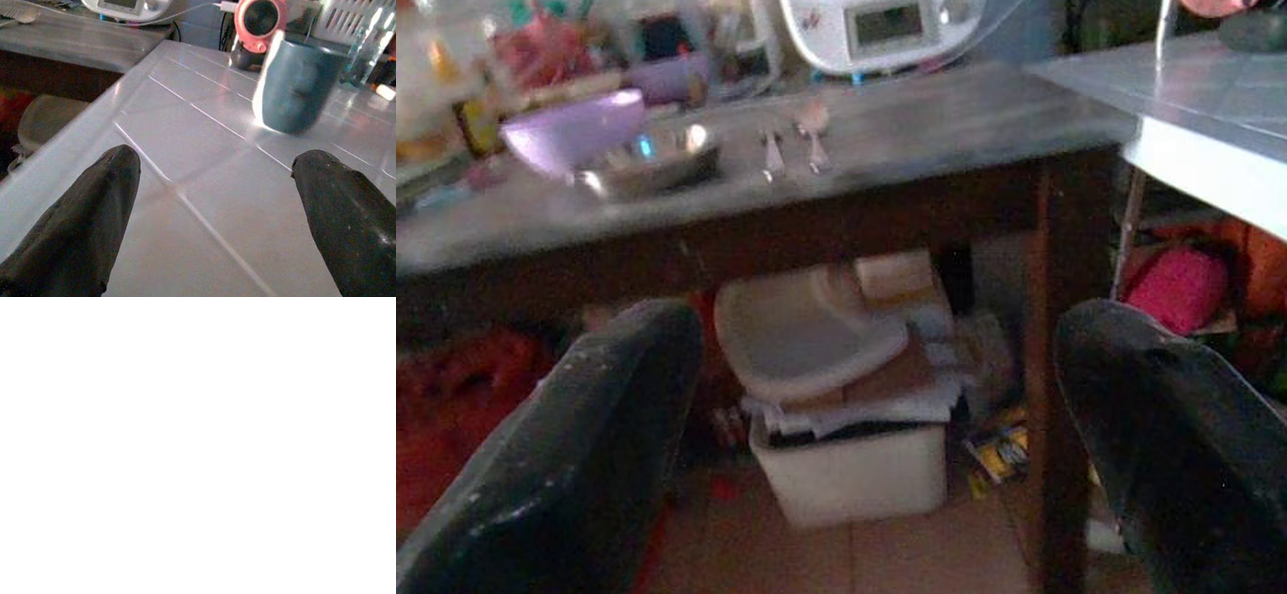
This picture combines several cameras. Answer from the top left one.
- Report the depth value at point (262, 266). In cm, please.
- ~13.2 centimeters
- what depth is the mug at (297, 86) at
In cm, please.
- ~26.4 centimeters
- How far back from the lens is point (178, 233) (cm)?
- ~14.1 centimeters
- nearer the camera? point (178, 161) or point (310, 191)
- point (310, 191)
